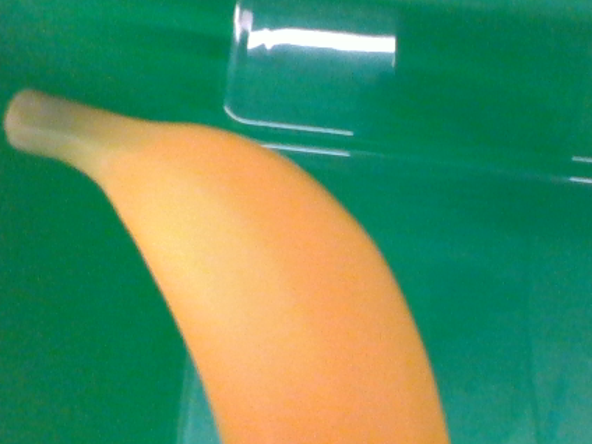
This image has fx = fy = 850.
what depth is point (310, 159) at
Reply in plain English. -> Point (310, 159) is at a depth of 0.274 m.
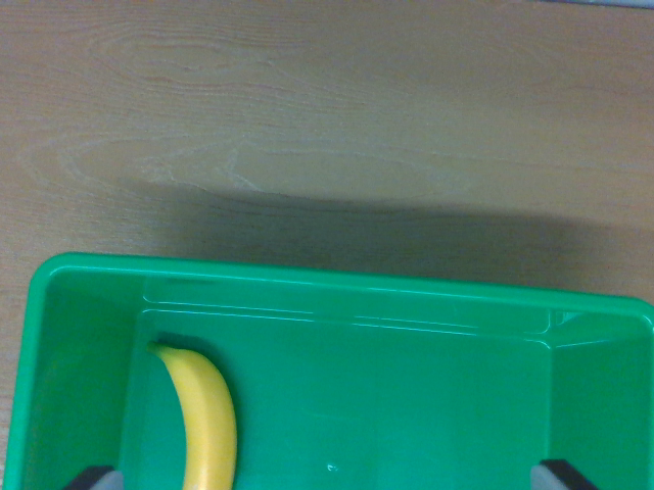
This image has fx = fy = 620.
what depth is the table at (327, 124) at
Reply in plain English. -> The table at (327, 124) is at a depth of 0.536 m.
